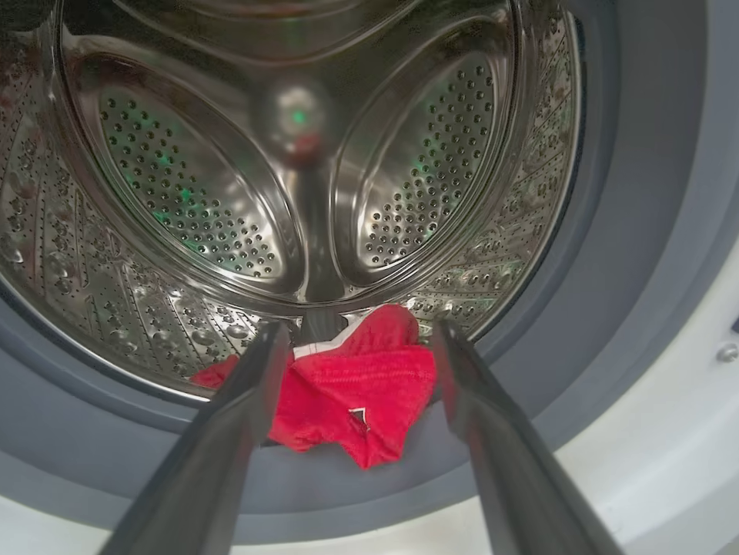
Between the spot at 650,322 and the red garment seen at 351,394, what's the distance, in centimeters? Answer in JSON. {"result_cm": 13.8}
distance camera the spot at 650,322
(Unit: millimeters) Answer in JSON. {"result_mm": 120}
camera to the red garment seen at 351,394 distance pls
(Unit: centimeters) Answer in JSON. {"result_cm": 20.3}
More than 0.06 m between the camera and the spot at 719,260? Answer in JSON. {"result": true}
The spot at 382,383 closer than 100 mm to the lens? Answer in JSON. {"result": false}
